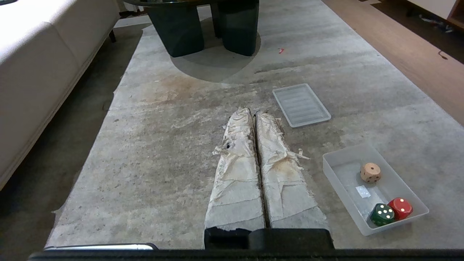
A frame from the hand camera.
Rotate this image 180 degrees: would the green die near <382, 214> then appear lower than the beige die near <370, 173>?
No
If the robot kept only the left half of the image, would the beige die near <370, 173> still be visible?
No
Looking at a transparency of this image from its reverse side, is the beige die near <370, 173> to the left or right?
Left
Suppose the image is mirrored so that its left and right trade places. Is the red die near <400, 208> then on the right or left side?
Left
